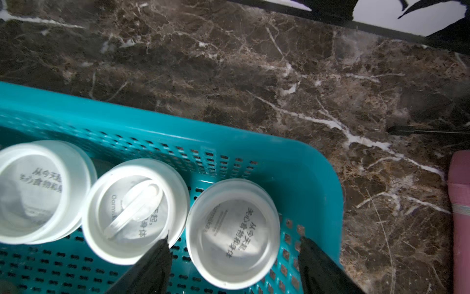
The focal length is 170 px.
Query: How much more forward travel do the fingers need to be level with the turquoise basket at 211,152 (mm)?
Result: 38 mm.
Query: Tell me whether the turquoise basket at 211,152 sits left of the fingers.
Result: Yep.
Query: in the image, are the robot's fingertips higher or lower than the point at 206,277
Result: Higher.
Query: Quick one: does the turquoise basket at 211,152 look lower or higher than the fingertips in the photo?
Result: Higher.
